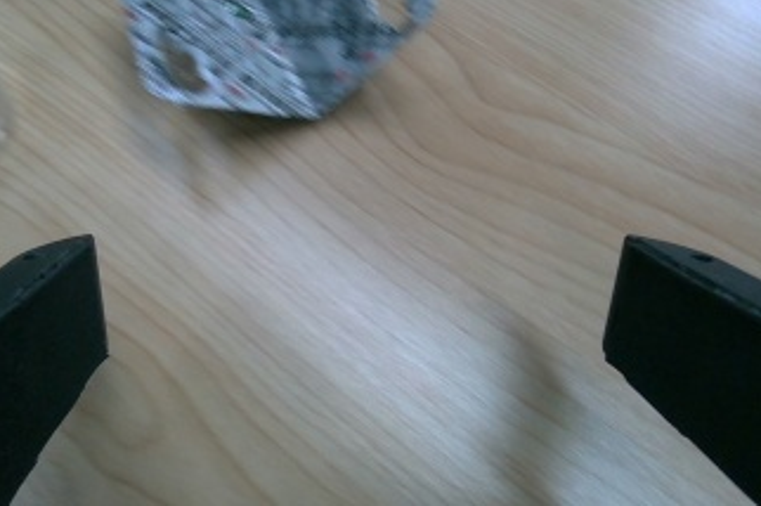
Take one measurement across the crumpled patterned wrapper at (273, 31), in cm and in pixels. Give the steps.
Physical size ~ 6.9 cm
Opposite edges: (130, 43), (429, 19)
Apparent size = sqrt((429 - 130)**2 + (43 - 19)**2) = 300 px
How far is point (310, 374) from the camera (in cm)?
10.7
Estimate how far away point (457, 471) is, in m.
0.098
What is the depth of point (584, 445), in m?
0.100
